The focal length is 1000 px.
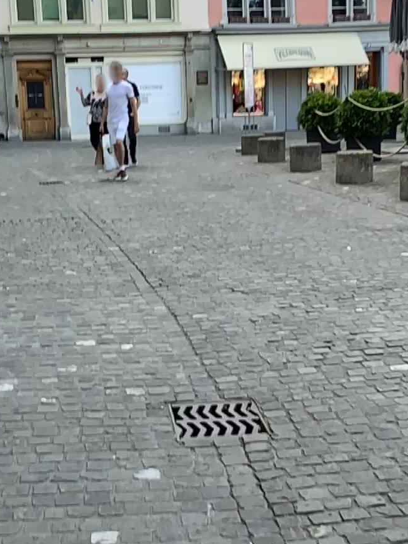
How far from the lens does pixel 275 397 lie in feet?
14.2

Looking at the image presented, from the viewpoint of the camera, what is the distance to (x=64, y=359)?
4946 mm

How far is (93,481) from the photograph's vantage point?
3423 mm

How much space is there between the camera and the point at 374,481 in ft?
11.0
